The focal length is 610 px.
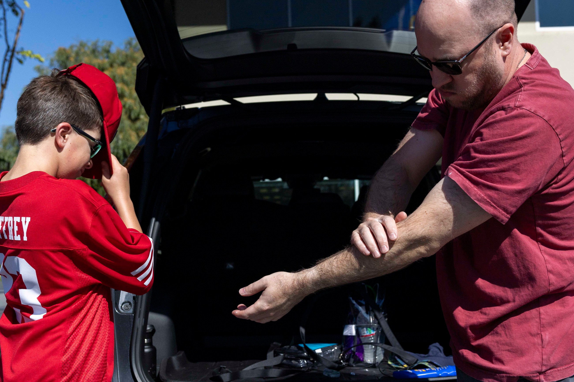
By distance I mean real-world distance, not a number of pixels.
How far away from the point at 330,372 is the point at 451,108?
121 centimetres

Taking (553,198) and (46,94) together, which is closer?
(553,198)

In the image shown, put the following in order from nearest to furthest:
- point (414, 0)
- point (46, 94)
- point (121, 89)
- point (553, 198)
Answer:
point (553, 198), point (46, 94), point (414, 0), point (121, 89)

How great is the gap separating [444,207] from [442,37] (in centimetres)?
41

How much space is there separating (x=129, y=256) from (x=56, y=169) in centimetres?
31

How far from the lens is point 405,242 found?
56.8 inches

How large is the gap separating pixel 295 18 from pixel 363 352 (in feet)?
4.79

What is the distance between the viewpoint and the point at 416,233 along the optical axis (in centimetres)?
143

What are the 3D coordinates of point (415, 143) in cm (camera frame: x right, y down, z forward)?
(39, -15, 185)

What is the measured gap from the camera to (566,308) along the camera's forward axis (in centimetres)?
142

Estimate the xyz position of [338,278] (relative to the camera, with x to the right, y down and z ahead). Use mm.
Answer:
(129, 217, 1499)

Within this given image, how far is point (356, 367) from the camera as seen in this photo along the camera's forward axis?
2560 mm

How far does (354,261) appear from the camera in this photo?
4.87ft

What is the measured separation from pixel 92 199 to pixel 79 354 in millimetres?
408

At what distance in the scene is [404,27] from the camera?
2319mm

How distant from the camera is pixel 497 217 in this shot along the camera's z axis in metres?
1.36

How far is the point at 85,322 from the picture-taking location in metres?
1.63

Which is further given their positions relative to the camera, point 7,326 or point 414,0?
point 414,0

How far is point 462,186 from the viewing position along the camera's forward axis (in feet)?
4.53

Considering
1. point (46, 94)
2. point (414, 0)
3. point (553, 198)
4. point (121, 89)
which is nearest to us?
point (553, 198)

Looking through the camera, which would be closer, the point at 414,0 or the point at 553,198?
the point at 553,198

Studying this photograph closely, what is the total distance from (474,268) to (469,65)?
50 cm

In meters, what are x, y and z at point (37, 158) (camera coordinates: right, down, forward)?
(-0.65, -0.08, 1.65)
